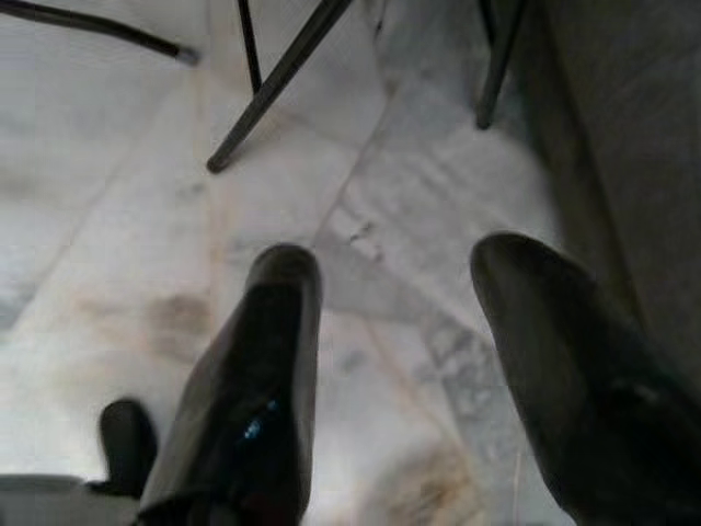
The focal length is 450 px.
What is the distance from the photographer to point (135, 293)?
2.132 ft

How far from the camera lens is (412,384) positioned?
2.193ft

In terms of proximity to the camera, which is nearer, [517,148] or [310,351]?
[310,351]

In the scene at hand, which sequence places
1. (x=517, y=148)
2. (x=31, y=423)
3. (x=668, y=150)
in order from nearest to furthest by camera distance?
(x=668, y=150), (x=31, y=423), (x=517, y=148)

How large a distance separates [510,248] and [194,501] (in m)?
0.07

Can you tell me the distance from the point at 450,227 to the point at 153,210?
457 millimetres

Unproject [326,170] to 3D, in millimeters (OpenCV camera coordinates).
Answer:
(-39, -142, 700)

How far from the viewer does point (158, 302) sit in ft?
2.13

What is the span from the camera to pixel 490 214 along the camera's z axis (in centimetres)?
71.7

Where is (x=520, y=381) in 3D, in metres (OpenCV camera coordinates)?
(0.031, 0.022, 0.081)

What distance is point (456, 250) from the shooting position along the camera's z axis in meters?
0.70

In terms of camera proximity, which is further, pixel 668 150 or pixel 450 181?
pixel 450 181

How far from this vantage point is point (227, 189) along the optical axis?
68.2 cm

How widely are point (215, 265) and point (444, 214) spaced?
36.2 centimetres

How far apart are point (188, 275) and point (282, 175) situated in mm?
206

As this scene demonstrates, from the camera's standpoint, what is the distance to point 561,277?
0.248ft

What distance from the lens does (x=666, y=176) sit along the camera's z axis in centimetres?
41.0

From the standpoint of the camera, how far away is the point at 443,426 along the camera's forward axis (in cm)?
66.5

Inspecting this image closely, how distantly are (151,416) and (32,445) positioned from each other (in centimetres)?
16.1

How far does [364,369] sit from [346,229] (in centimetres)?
21.4

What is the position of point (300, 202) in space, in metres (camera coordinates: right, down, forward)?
(-0.079, -0.091, 0.689)

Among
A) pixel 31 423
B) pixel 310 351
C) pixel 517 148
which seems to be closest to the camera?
pixel 310 351

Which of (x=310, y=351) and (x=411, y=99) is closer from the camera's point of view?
(x=310, y=351)
